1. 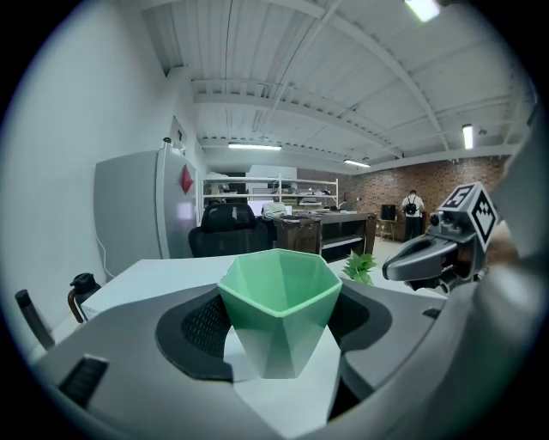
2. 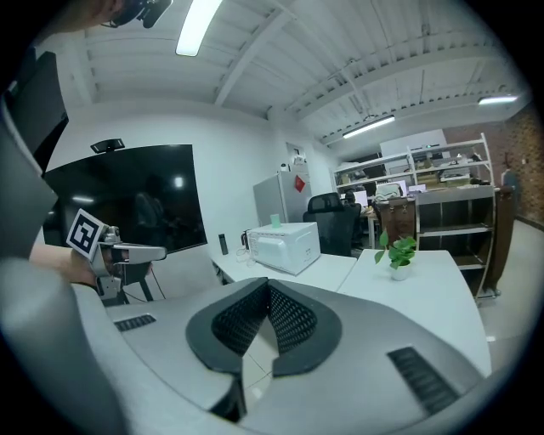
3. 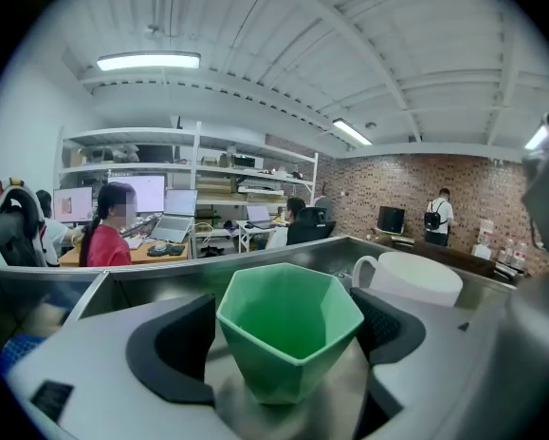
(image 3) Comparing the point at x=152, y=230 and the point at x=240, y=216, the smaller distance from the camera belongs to the point at x=152, y=230.
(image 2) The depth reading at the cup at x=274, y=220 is 87 cm.
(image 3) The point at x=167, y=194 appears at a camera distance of 116 cm.
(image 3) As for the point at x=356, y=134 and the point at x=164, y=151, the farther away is the point at x=164, y=151.
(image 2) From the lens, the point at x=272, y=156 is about 197 cm away.
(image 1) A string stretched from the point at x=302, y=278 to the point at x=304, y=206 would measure 362 cm.
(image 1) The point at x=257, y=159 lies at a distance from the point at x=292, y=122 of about 164 cm.
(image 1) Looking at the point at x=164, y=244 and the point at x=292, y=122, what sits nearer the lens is the point at x=164, y=244.
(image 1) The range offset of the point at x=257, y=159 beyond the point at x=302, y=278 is 358 cm.
